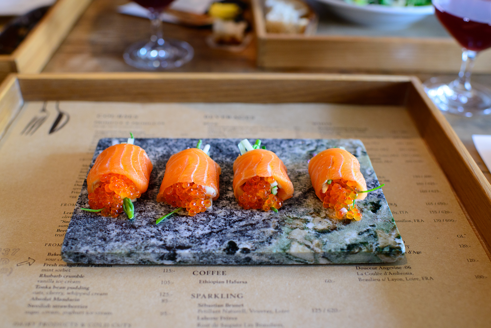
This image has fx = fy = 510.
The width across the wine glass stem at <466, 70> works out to 1.0 cm.
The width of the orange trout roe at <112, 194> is 3.1 cm.
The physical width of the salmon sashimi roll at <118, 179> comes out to 3.6 cm.
